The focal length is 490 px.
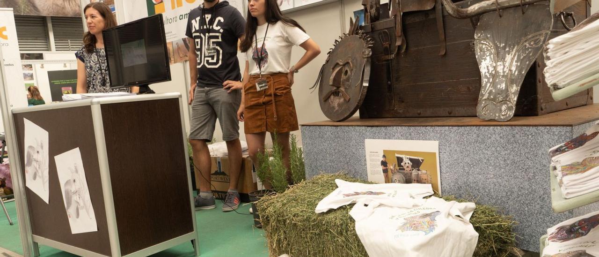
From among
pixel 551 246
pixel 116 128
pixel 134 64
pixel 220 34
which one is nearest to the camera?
pixel 551 246

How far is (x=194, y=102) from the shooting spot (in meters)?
3.48

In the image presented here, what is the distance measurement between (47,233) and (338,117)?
1.76 m

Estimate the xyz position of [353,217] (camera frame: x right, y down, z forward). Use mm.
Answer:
(197, 325, 1776)

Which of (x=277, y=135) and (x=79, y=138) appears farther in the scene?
(x=277, y=135)

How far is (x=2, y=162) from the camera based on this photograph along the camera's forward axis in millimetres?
4230

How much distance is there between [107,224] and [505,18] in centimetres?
194

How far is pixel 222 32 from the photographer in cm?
331

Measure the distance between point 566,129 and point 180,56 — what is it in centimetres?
382

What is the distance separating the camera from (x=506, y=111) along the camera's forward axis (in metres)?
1.82

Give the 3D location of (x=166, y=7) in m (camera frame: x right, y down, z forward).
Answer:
(-1.29, -1.17, 4.71)

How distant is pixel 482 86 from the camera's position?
1.97 meters

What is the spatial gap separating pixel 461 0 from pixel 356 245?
118 centimetres

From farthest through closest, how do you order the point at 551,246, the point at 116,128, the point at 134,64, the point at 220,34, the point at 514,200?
the point at 220,34 > the point at 134,64 > the point at 116,128 > the point at 514,200 > the point at 551,246

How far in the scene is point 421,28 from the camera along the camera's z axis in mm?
2260

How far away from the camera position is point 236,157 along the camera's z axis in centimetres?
354

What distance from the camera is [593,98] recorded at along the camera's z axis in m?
2.29

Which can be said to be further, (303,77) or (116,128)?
(303,77)

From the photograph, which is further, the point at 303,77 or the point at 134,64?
the point at 303,77

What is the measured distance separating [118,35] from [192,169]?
1.75m

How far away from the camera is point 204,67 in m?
3.38

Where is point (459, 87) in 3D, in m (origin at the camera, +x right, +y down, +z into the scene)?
(0.70, -0.18, 2.15)

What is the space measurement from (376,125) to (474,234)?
2.53 feet
